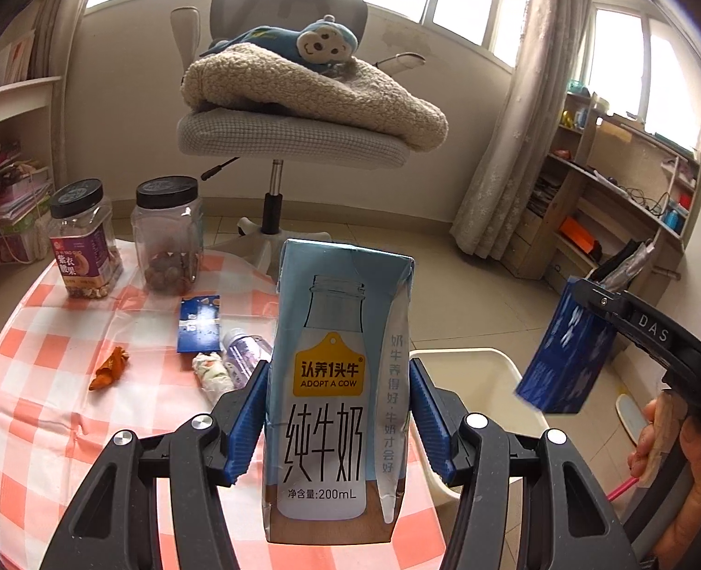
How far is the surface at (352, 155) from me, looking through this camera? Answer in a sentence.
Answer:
The z-distance from the camera to the surface at (352, 155) is 47.7 centimeters.
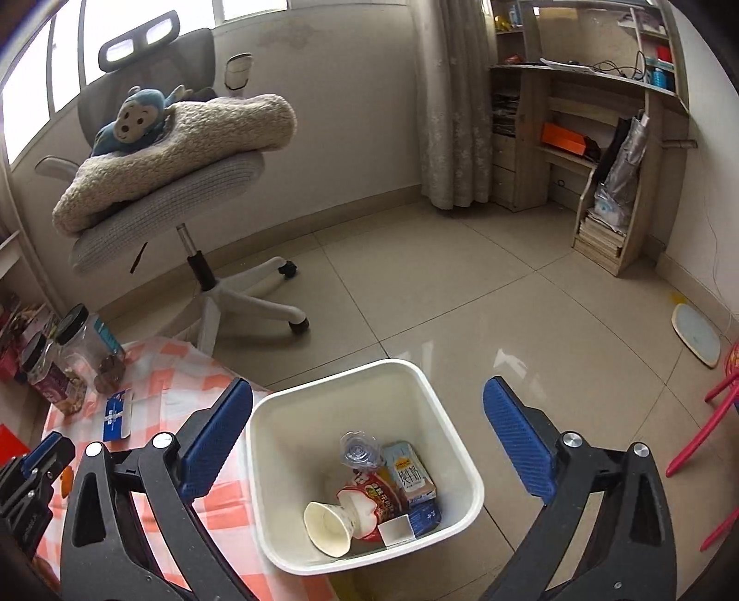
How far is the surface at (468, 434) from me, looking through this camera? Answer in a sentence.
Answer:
The z-distance from the camera to the surface at (468, 434) is 51.0 centimeters.
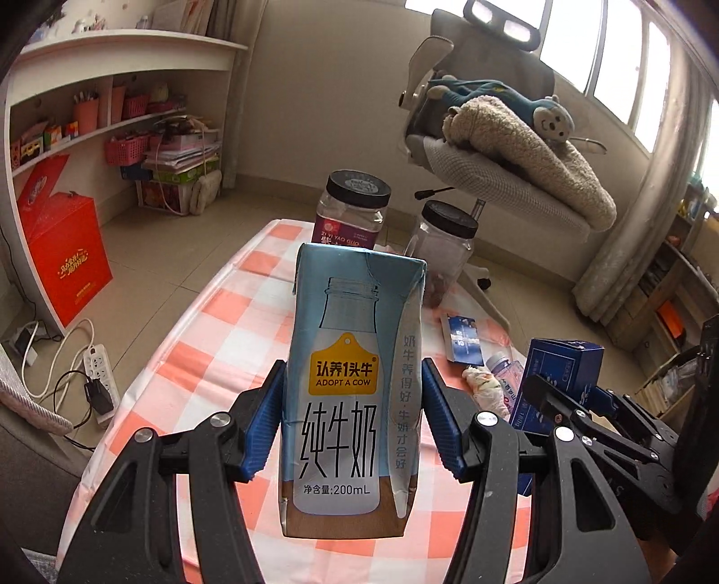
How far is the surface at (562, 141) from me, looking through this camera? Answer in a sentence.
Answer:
The z-distance from the camera to the surface at (562, 141) is 42.8 centimeters.
